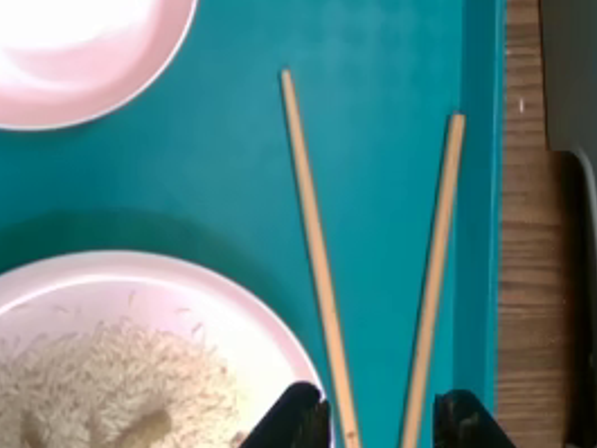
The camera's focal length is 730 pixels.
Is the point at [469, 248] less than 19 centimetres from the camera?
nope
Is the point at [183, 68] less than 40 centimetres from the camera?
yep
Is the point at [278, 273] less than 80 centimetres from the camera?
yep
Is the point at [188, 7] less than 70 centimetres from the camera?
yep
